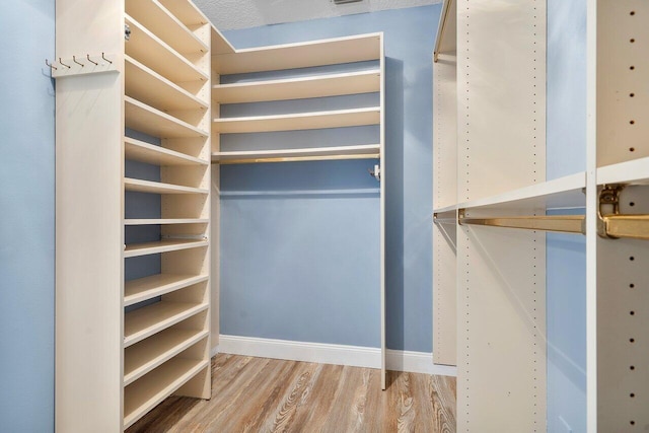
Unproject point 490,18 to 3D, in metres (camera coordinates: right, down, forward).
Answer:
(0.62, -0.74, 1.19)

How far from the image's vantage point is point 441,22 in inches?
67.4

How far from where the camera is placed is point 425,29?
2186 millimetres

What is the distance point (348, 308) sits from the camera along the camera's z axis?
2295 millimetres

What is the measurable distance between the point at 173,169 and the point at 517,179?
1.81 metres

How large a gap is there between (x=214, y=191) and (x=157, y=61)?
994 millimetres

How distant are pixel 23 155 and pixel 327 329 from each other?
1932 mm

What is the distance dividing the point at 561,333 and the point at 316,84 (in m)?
1.85

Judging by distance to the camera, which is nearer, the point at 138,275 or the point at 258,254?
the point at 138,275

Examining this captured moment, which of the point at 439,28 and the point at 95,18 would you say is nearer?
the point at 95,18

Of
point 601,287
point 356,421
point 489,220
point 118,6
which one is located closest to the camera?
point 601,287

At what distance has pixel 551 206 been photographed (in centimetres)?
102

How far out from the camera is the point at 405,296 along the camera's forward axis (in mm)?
2203

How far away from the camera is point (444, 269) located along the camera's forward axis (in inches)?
83.1

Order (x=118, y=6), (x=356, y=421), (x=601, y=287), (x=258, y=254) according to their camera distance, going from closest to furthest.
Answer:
(x=601, y=287)
(x=118, y=6)
(x=356, y=421)
(x=258, y=254)

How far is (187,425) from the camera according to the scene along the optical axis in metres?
1.62

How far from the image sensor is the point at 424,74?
7.17 ft

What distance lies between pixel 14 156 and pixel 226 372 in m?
1.69

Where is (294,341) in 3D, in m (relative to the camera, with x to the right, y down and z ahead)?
(-0.22, 0.93, 2.37)

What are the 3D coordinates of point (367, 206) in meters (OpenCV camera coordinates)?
(0.31, -0.07, 2.27)

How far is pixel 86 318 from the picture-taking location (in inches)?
52.0

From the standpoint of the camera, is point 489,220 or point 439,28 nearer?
point 489,220

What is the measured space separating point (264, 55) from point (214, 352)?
7.26 ft
